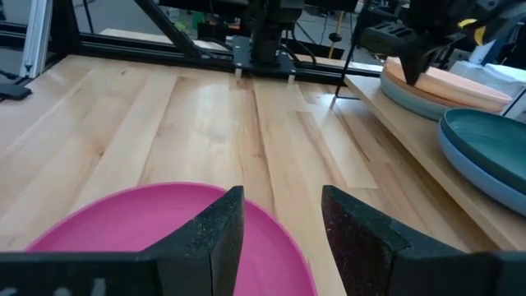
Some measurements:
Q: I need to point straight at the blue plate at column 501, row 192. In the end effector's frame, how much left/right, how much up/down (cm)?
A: You'd move 19.9 cm right and 6.1 cm down.
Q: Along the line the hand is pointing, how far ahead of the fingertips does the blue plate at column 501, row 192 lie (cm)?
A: Roughly 10.7 cm ahead of the tips.
